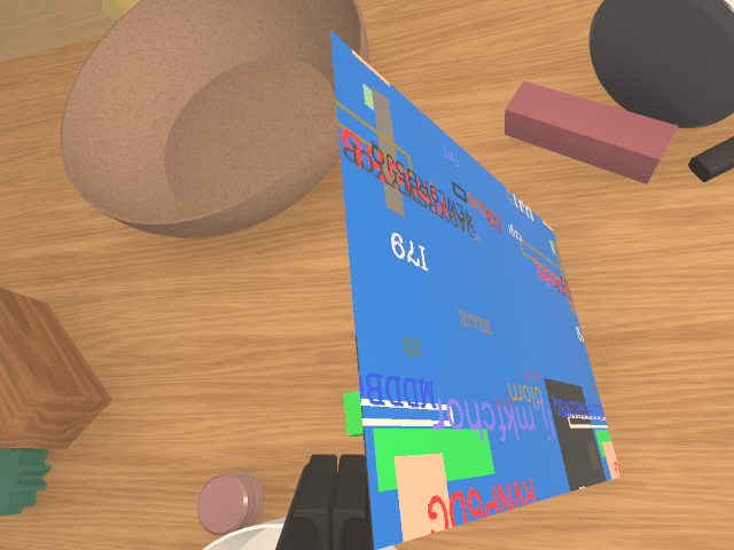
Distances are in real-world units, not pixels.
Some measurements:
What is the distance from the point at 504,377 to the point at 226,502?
166 millimetres
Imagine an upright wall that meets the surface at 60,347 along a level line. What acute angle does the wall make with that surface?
0 deg
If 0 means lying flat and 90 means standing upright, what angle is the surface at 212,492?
0 deg
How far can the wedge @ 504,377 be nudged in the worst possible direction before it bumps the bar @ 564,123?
47 millimetres
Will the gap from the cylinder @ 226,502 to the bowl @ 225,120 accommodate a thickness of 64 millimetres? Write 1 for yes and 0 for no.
1
